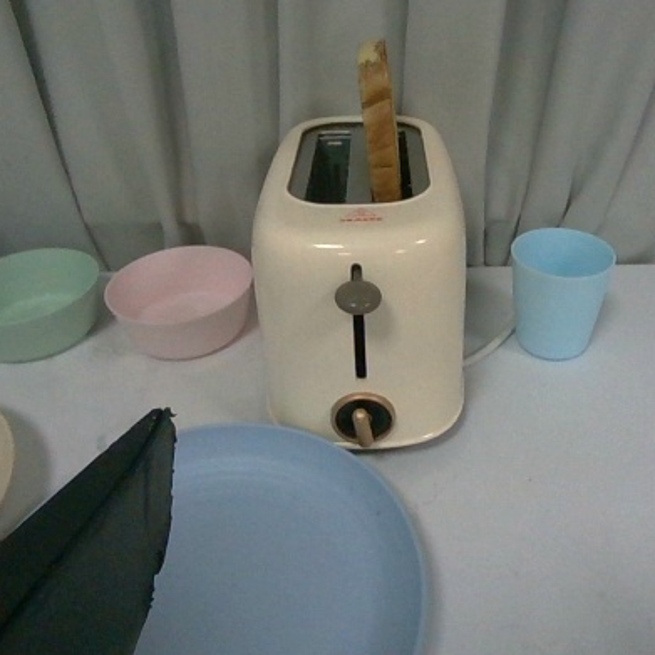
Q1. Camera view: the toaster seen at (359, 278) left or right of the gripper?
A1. Left.

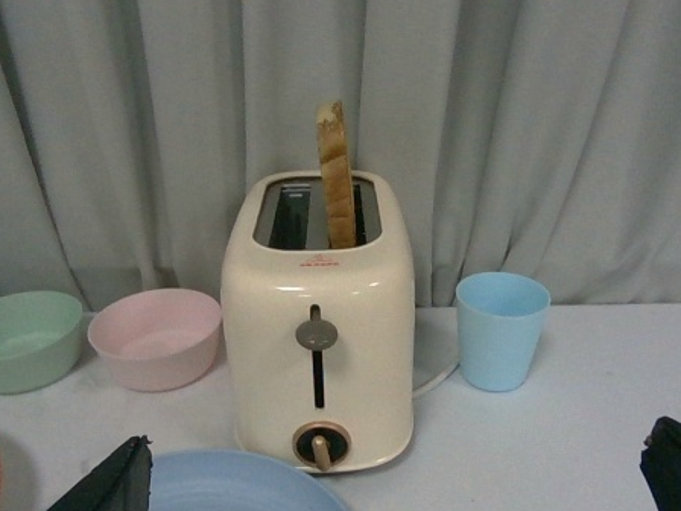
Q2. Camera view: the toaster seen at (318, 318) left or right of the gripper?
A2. Left.

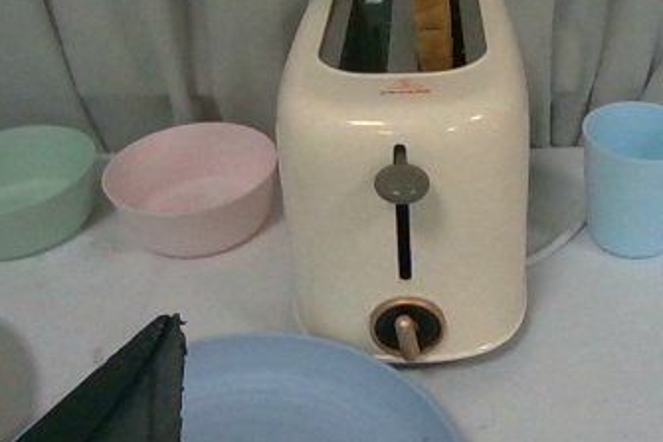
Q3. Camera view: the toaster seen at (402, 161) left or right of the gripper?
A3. Left.

